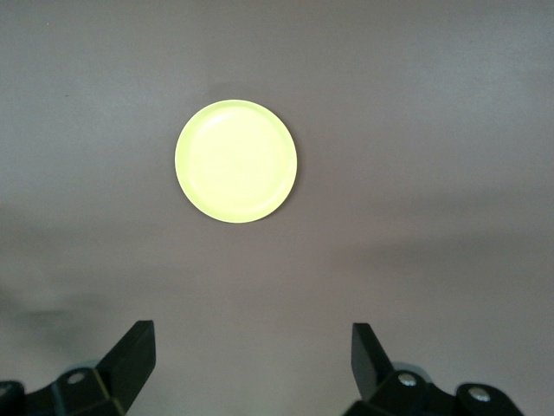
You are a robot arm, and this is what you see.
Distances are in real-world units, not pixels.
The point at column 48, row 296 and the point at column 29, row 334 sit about 3.5 inches from each other.
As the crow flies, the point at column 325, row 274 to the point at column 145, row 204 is 12.5 inches.
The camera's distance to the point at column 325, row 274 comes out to 21.9 inches.
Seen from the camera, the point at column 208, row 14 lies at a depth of 19.0 inches.
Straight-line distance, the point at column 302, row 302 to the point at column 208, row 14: 18.5 inches.
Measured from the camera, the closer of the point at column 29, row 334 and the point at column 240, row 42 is the point at column 240, row 42.
